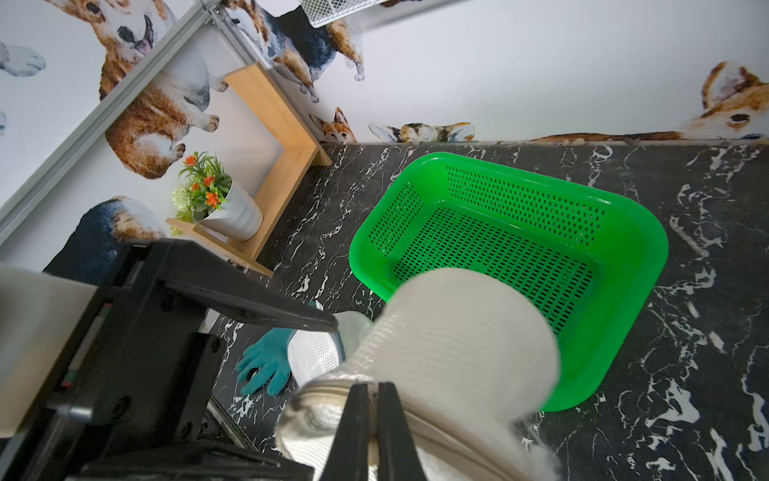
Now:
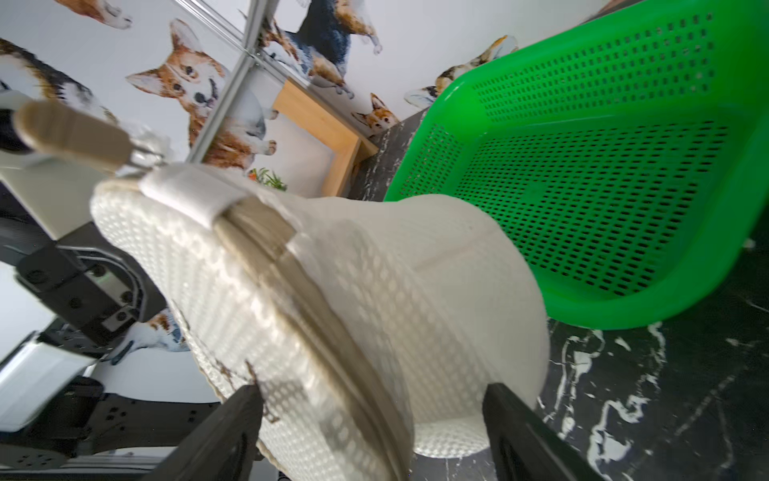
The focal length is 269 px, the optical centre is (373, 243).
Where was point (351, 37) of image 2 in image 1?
[336, 54]
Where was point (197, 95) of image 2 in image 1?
[123, 30]
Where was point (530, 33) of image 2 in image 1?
[486, 130]
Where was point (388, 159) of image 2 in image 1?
[343, 179]
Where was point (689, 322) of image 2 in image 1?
hidden
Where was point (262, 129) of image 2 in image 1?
[205, 99]
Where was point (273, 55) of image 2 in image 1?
[236, 21]
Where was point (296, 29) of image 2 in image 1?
[276, 14]
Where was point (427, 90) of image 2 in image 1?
[391, 129]
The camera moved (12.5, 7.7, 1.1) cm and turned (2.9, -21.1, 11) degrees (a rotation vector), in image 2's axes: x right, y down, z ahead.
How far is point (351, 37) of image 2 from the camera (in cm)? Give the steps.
Same point in image 1: (336, 54)
Lens distortion: small, but non-square pixels can throw off triangulation
Depth ≈ 62.6 cm
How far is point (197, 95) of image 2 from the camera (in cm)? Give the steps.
Same point in image 1: (123, 30)
Lens distortion: small, but non-square pixels can throw off triangulation
Depth ≈ 70.9 cm
